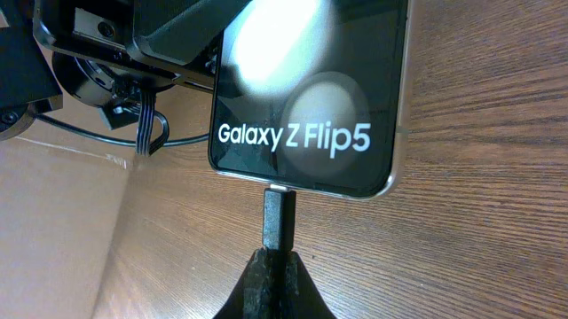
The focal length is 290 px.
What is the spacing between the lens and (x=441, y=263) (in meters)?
0.14

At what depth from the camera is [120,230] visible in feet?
2.13

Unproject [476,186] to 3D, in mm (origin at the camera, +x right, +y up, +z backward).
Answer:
(94, -14, -138)

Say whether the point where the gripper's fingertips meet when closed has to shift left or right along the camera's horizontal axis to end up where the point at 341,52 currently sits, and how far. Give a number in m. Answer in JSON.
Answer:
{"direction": "right", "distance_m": 0.017}

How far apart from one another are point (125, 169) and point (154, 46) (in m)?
0.69

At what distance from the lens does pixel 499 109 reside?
13.9cm

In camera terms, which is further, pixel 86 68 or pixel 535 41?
pixel 86 68

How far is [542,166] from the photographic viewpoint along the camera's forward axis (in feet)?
0.40

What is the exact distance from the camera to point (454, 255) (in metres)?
0.14

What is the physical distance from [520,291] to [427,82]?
114 millimetres

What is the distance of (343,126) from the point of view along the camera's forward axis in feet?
0.26

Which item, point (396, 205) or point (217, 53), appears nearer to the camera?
point (217, 53)

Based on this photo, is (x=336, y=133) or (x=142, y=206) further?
(x=142, y=206)

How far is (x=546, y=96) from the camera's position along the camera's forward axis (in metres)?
0.13

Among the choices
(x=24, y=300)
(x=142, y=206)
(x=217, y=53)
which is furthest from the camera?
(x=24, y=300)

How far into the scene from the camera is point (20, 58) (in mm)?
165

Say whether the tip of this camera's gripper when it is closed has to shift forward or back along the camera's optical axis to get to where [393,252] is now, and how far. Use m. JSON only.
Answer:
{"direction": "forward", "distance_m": 0.066}

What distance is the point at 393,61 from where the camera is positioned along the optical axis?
0.239 feet

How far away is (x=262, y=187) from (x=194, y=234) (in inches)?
5.56

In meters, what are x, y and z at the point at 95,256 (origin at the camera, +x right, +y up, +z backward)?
(-0.438, -0.232, -0.672)

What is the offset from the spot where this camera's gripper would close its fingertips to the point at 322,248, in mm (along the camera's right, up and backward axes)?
(29, -28, -105)

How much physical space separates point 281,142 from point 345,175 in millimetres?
24

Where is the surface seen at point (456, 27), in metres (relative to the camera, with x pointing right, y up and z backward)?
(0.102, 0.076, -0.165)

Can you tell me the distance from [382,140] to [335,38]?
0.03 meters

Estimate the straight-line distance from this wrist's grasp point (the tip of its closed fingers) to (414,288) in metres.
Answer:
0.09

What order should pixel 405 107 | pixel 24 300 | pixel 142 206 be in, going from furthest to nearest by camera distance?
pixel 24 300 → pixel 142 206 → pixel 405 107

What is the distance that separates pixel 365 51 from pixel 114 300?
2.177 ft
